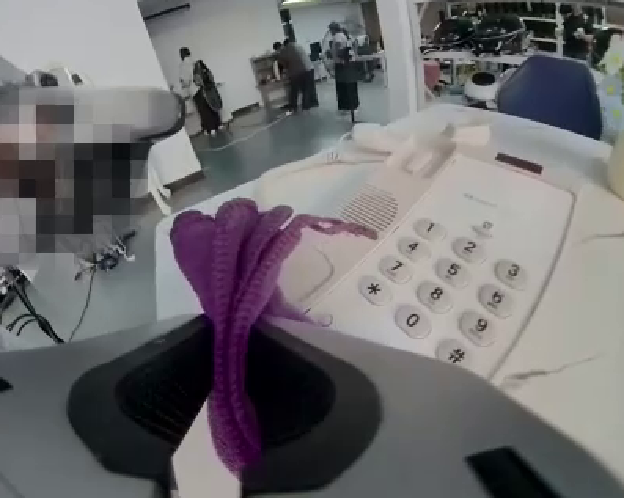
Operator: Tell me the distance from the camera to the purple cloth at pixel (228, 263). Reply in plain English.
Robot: It's about 9.5 cm away.
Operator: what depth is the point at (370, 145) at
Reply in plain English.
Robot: Estimated at 34.7 cm.
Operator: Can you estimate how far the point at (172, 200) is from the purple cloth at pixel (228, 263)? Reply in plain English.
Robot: That's roughly 233.0 cm.
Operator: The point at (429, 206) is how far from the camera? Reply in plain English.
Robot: Depth: 17.5 cm.
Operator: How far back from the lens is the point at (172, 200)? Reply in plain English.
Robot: I'd estimate 197.7 cm.
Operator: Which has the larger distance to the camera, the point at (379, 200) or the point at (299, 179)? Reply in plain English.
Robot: I'd go with the point at (299, 179).
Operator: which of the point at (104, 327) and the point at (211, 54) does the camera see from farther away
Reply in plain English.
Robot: The point at (211, 54) is the farther one.
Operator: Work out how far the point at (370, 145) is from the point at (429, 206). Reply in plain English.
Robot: Close to 21.1 cm.
